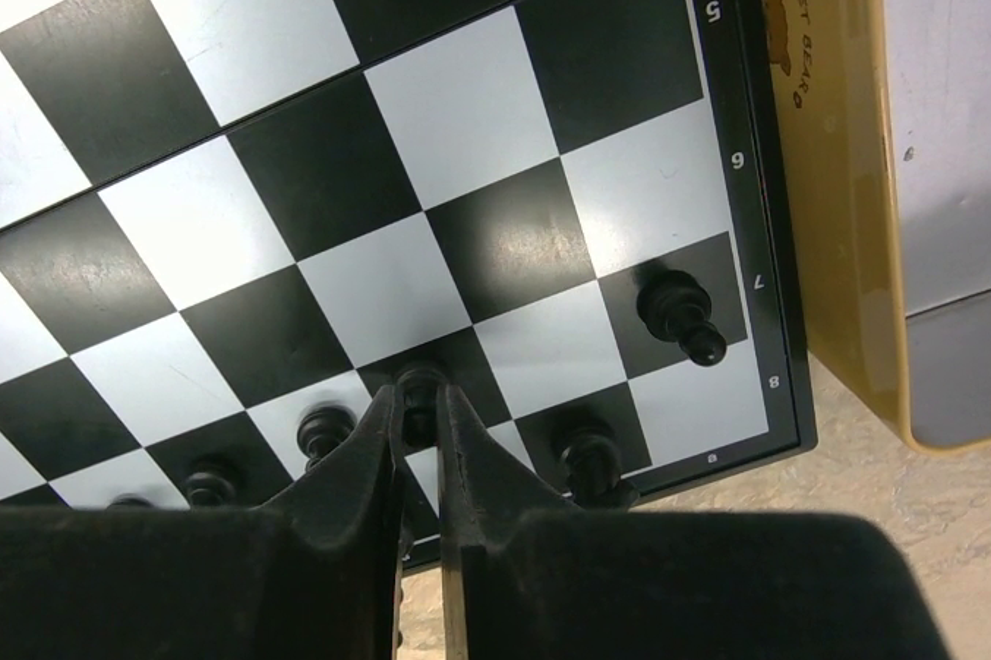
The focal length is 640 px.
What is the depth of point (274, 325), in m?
0.15
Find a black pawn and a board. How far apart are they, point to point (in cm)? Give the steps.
Black pawn: pixel (672, 306), depth: about 14.8 cm
Board: pixel (189, 193), depth: about 13.7 cm
Gap across the image: about 11.1 cm
Depth gap = 14.8 - 13.7 = 1.1 cm
Distance = sqrt(gap across the image^2 + depth gap^2) = sqrt(11.1^2 + 1.1^2) = 11.2 cm
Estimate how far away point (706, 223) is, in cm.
14.5
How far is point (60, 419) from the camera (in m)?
0.17
